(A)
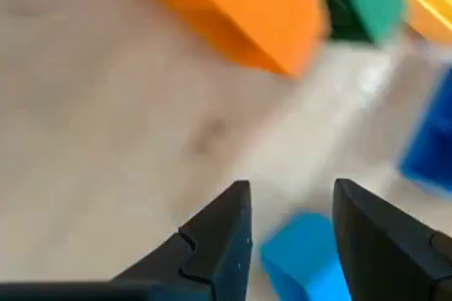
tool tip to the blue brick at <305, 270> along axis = 2 centimeters
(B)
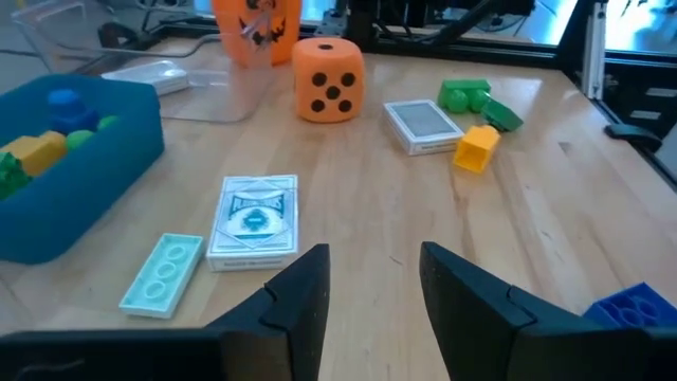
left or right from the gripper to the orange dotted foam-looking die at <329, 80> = Left
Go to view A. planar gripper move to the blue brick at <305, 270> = 1 centimeter right / 4 centimeters down
